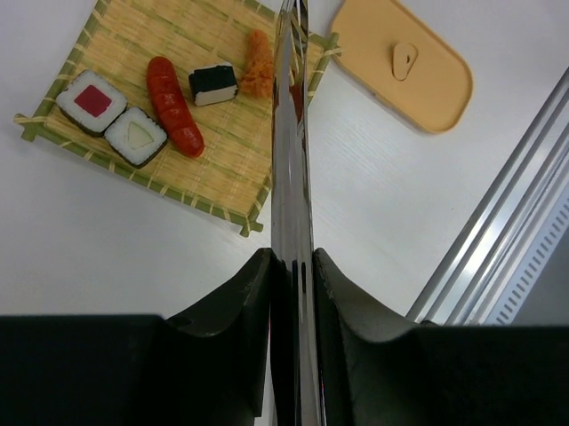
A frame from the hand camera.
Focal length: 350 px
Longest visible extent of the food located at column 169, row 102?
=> 3.6 inches
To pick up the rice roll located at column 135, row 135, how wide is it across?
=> 1.7 inches
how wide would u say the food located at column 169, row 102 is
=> 1.0 inches
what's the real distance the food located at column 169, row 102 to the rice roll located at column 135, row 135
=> 1.6 inches
